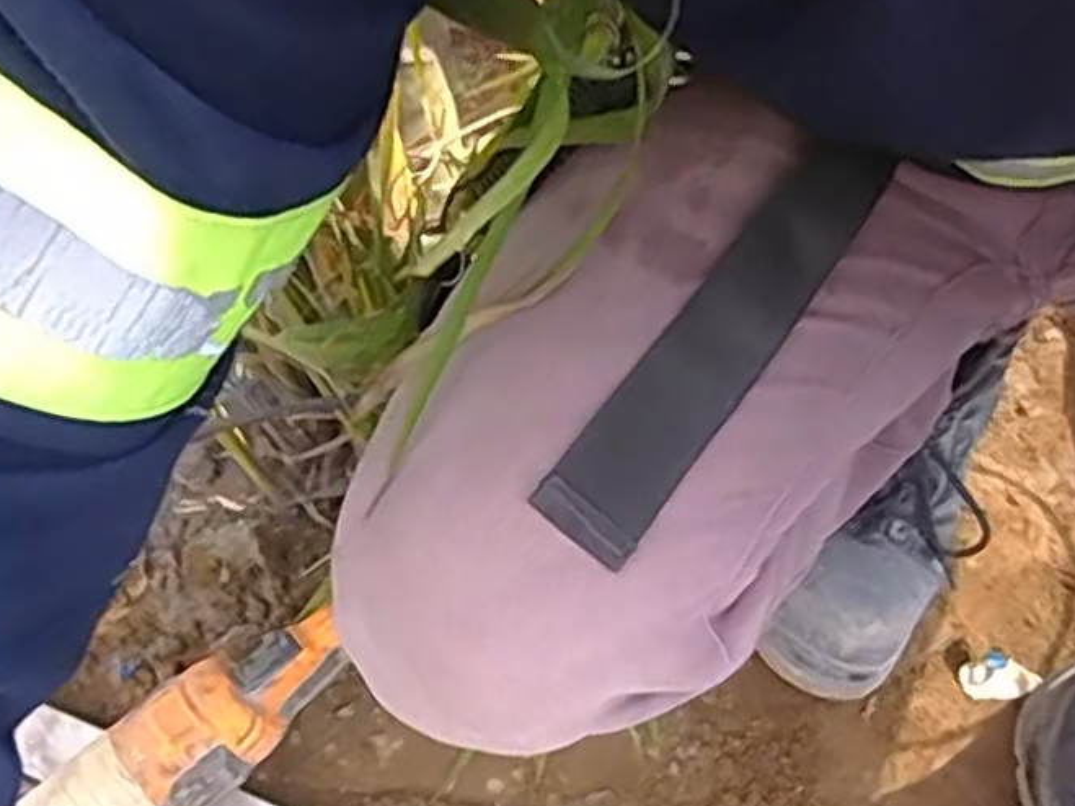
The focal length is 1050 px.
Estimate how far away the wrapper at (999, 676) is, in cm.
61.2
